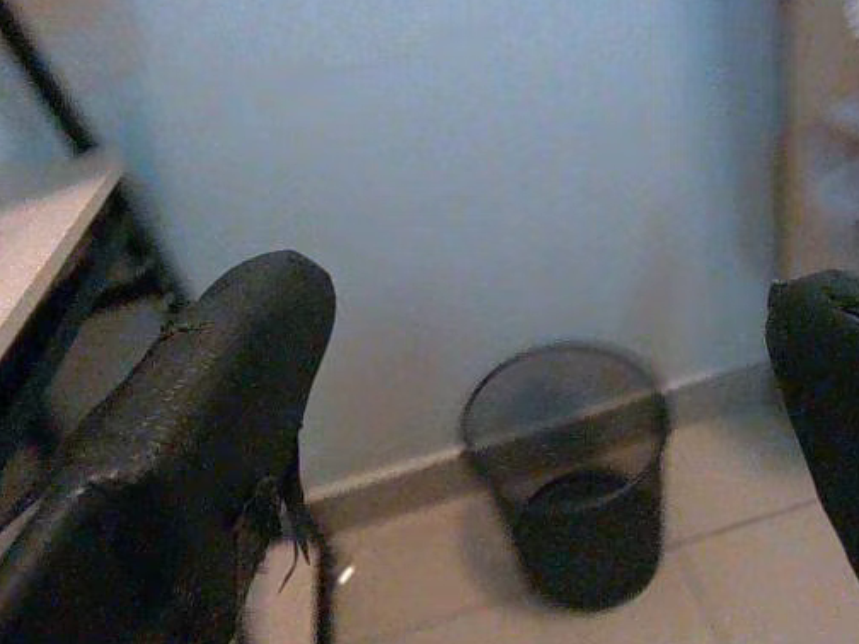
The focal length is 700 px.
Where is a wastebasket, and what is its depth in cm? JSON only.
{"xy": [564, 426], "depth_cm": 99.0}
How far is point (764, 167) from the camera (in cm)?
87.3
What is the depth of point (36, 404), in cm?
50.4
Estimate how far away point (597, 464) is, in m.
1.006
